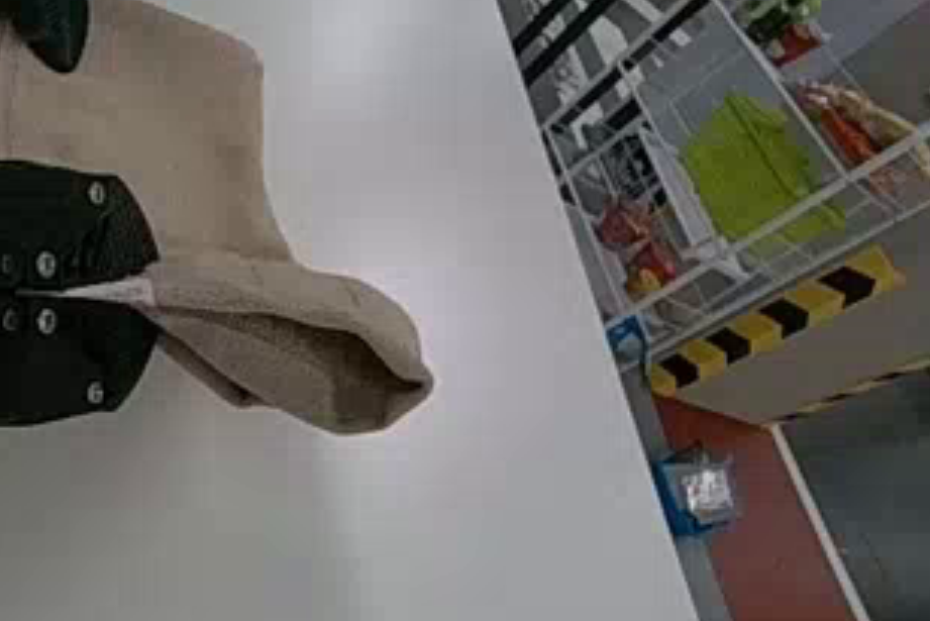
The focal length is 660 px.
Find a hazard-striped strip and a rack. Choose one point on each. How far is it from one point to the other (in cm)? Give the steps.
Hazard-striped strip: pixel (864, 277), depth ≈ 186.0 cm
Rack: pixel (677, 80), depth ≈ 195.6 cm
Difference in the image plane ≈ 77.1 cm
Depth difference = 195.6 − 186.0 = 9.6 cm
Total distance = √(difference in the image plane² + depth difference²) = √(77.1² + 9.6²) = 77.7 cm
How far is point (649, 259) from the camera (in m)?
1.70
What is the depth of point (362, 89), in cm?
57.7
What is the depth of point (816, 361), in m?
2.23
